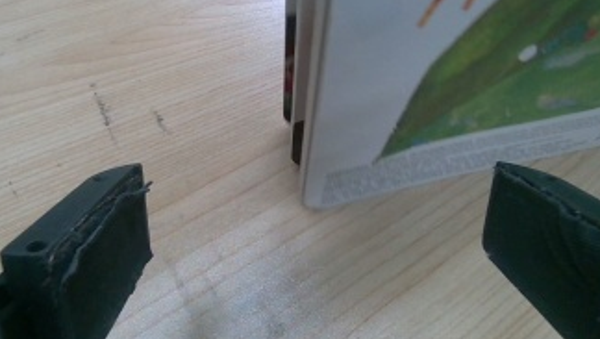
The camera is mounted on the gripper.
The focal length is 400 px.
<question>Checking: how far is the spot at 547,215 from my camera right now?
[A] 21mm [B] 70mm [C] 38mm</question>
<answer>[B]</answer>
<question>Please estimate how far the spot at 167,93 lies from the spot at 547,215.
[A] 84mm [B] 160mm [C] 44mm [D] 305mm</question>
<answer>[B]</answer>
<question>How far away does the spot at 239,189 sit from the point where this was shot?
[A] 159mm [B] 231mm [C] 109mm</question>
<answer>[A]</answer>
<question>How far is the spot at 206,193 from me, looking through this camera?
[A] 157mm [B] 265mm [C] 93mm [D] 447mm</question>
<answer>[A]</answer>
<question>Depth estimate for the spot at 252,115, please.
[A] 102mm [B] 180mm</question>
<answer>[B]</answer>
